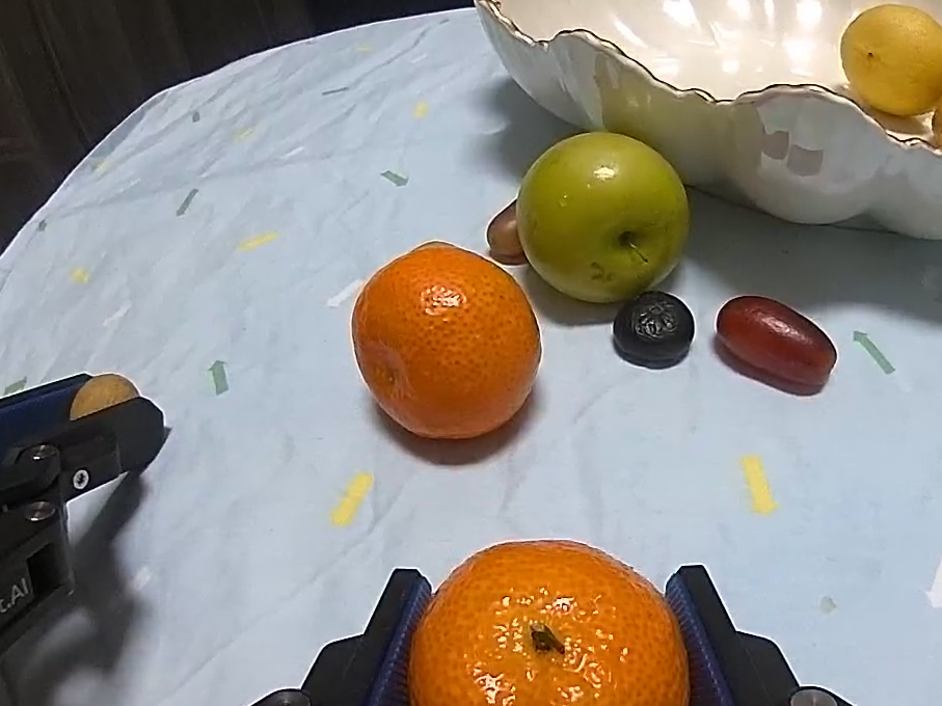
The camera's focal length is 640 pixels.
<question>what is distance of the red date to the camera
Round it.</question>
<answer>6 inches</answer>
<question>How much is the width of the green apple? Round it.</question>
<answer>2 inches</answer>
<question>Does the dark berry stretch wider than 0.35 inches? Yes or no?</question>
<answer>Yes</answer>
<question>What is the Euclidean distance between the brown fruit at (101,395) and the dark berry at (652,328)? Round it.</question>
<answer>6 inches</answer>
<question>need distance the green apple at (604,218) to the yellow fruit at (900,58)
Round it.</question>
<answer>7 inches</answer>
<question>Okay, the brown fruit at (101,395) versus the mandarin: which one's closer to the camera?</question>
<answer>The mandarin</answer>
